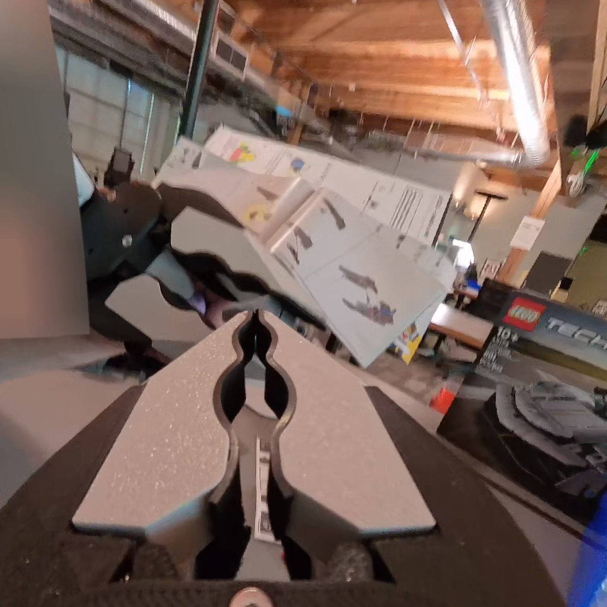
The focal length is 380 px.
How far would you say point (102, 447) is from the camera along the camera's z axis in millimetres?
69

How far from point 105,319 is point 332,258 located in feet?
1.322

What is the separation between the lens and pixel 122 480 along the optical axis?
6.3 cm

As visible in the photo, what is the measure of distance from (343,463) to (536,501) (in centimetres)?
63.1

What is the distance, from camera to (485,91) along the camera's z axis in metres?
5.147

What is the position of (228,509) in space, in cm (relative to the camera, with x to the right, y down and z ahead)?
(-1.5, 4.1, 6.9)

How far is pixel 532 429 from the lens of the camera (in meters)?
0.579

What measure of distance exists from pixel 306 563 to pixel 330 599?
32.1 centimetres

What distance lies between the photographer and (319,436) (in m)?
0.079

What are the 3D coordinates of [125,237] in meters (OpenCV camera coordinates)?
(-0.098, -0.035, 0.203)

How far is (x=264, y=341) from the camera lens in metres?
0.121

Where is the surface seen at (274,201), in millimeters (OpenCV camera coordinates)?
(-52, -155, 627)

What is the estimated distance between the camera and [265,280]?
0.174 meters

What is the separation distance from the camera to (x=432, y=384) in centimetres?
348.2

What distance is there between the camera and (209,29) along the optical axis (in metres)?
1.222
